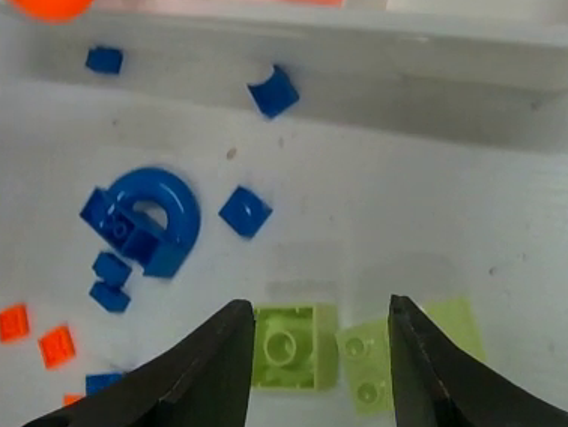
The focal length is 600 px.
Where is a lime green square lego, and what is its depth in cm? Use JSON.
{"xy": [296, 354], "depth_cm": 21.8}
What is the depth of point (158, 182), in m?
0.262
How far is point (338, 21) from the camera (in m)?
0.182
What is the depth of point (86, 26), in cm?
25.7
